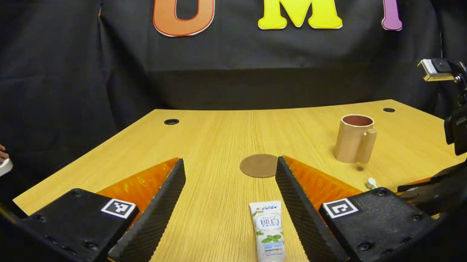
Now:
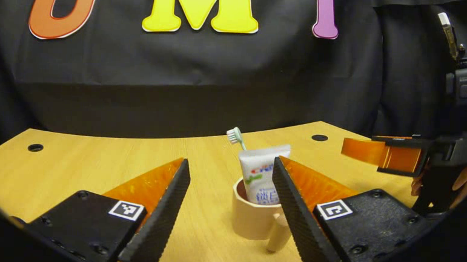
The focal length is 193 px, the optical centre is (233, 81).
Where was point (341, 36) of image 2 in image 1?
[405, 28]
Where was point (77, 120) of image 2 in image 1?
[206, 97]
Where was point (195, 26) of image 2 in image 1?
[297, 25]
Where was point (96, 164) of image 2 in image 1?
[232, 125]
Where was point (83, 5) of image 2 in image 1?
[205, 9]
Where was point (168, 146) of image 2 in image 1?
[281, 116]
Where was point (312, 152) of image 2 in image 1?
[385, 120]
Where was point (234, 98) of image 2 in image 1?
[328, 78]
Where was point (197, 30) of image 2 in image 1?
[299, 27]
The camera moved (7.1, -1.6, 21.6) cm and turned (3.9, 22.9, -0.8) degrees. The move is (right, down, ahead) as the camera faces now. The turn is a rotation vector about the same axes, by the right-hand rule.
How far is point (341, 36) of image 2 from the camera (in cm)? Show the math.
Match in image 1: (405, 28)
Lens distortion: too large to triangulate
Depth by eye ≈ 66.3 cm
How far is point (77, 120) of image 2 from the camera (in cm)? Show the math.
Match in image 1: (206, 97)
Lens distortion: too large to triangulate
Depth by eye ≈ 41.8 cm
